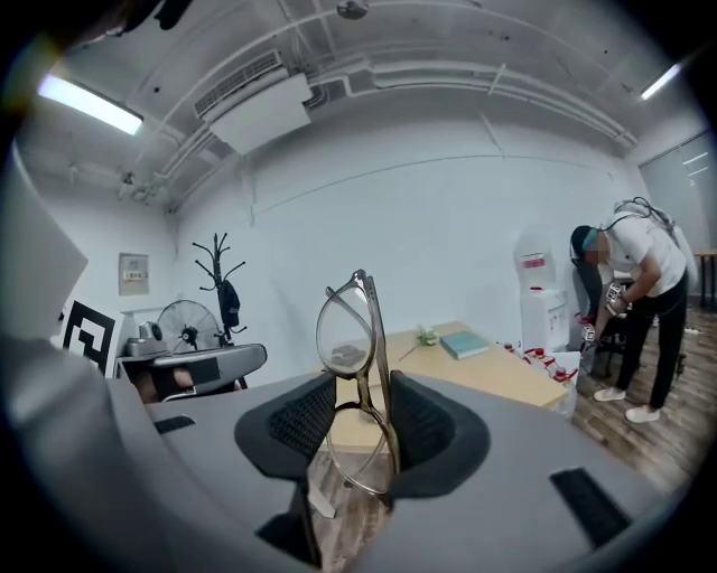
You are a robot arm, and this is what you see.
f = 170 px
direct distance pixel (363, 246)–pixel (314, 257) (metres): 0.49
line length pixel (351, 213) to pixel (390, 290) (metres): 0.81
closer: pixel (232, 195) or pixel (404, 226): pixel (404, 226)
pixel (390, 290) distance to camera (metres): 1.47
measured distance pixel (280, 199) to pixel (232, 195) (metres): 0.90
